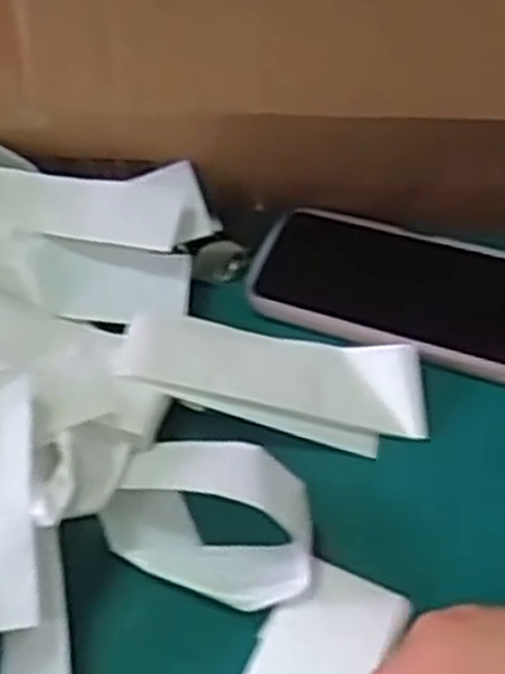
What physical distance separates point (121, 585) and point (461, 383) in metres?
0.196

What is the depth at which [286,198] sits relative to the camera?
55.9cm

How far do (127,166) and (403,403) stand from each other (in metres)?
0.208

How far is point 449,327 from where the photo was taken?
49.1 cm

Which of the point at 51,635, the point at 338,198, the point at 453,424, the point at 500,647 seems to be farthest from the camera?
the point at 338,198

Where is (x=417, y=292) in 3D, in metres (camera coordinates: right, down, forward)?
(0.089, -0.026, 0.517)

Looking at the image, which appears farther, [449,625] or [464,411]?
[464,411]

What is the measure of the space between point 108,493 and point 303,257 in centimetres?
18.9

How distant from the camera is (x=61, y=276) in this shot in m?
0.494

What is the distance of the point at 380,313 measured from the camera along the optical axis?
0.500 meters

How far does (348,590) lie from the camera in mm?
410

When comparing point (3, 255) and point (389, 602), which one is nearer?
point (389, 602)

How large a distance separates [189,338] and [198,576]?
0.122 metres

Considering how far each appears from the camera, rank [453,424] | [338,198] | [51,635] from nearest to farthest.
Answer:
[51,635] < [453,424] < [338,198]

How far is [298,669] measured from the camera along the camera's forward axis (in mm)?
386

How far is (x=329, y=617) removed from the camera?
15.70 inches

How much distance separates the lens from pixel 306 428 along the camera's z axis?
464 millimetres

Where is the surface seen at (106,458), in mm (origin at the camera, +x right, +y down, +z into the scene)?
(-67, 54, 432)

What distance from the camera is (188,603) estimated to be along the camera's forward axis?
16.34 inches

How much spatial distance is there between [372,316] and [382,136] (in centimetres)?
9.5

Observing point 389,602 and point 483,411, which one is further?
point 483,411

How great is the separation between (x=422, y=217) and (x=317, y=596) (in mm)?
234

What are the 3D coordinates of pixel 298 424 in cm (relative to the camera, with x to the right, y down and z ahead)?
(2.1, 4.1, 46.4)
